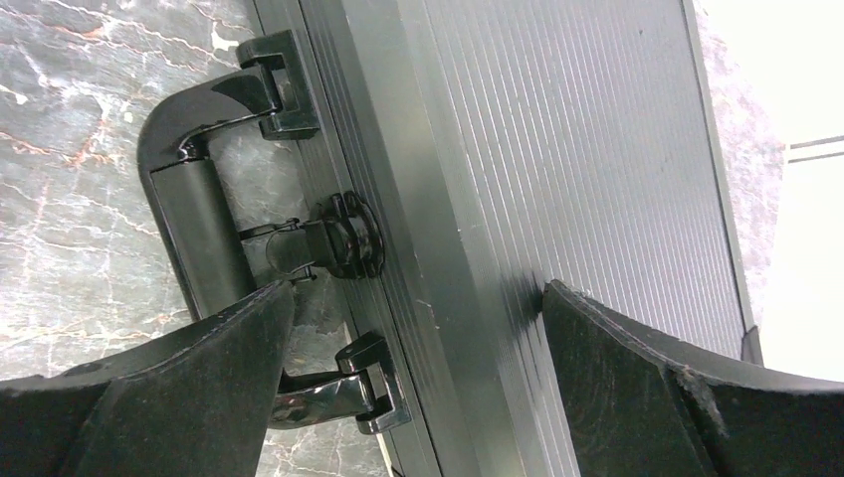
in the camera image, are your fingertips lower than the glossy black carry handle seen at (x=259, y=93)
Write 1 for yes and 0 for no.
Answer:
1.
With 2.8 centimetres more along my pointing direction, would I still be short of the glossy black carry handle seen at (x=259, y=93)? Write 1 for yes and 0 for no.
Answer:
1
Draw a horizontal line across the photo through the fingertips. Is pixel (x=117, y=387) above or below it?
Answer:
In the photo, pixel (x=117, y=387) is below the fingertips.
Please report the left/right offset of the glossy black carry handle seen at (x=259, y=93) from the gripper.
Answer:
I need to move sideways to line up with the glossy black carry handle seen at (x=259, y=93), and the move is 56 millimetres to the left.
